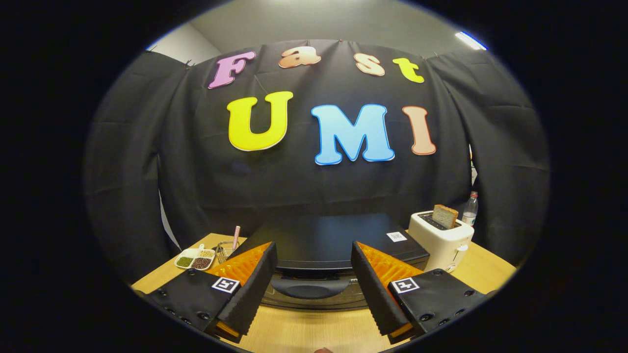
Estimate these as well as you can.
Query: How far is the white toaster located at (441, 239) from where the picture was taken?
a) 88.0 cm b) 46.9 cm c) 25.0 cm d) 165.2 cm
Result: c)
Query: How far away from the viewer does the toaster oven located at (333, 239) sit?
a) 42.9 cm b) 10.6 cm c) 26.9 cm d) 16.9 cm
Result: c)
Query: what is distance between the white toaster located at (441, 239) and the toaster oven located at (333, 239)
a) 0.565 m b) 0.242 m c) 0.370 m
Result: b)
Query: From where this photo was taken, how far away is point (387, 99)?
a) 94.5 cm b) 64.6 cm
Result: b)
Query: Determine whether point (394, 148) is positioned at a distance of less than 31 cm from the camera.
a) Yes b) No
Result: b)
